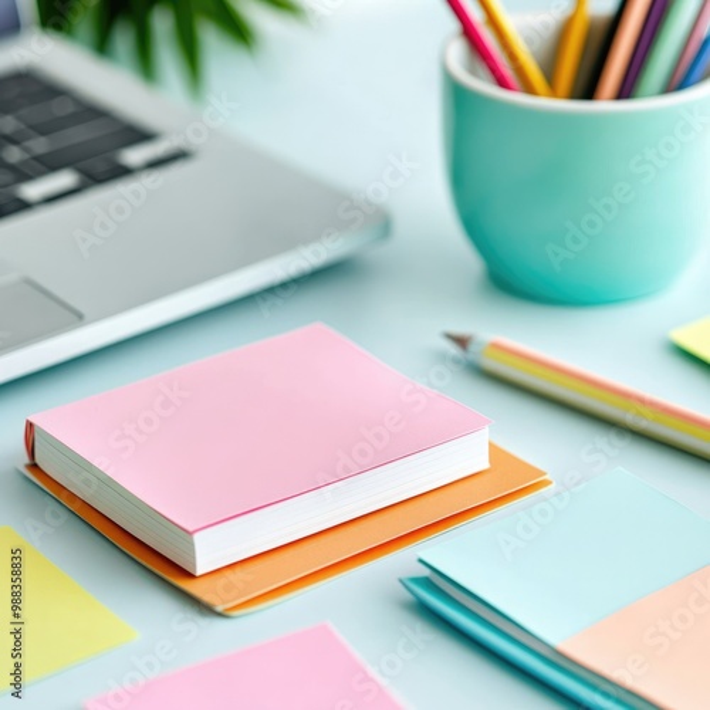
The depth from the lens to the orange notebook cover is 482 mm.
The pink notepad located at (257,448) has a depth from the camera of 495 mm.
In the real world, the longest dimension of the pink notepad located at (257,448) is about 107 mm.
